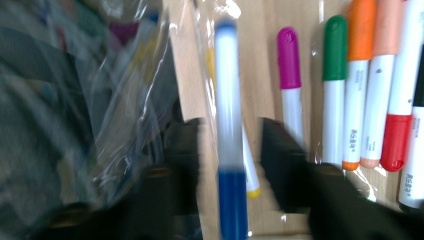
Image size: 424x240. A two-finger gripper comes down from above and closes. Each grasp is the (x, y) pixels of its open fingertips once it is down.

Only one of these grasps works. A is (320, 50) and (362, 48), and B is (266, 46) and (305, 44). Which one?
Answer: B

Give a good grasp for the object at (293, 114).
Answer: [[267, 88], [308, 87]]

